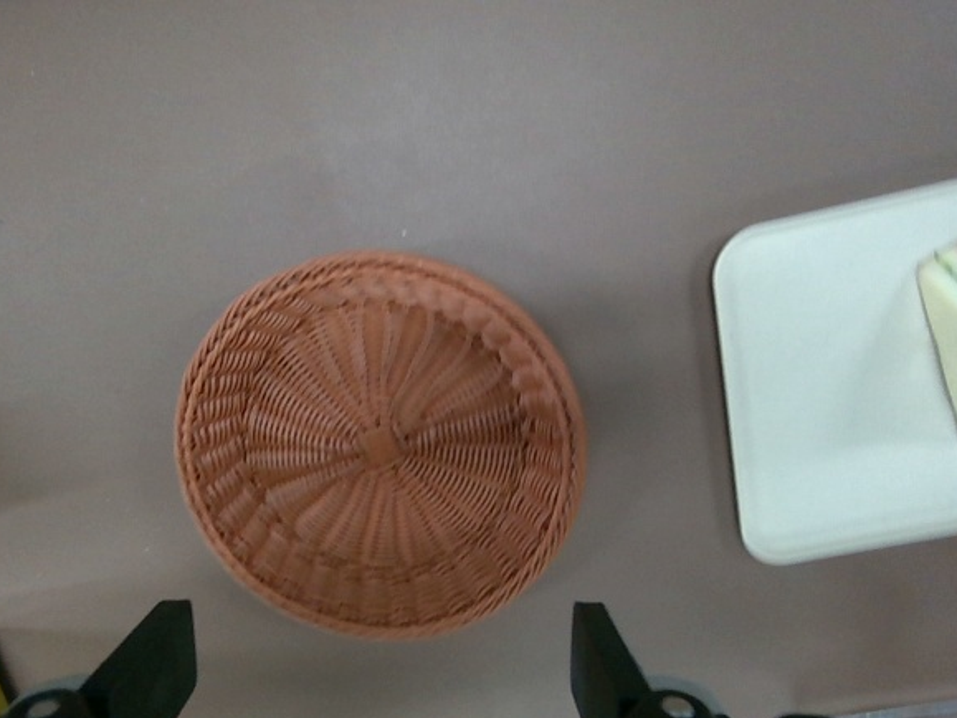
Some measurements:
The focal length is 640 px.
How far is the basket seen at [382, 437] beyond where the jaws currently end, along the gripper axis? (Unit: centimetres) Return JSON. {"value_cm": 33.2}
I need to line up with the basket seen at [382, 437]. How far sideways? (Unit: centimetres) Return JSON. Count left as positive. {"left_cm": 2.7}
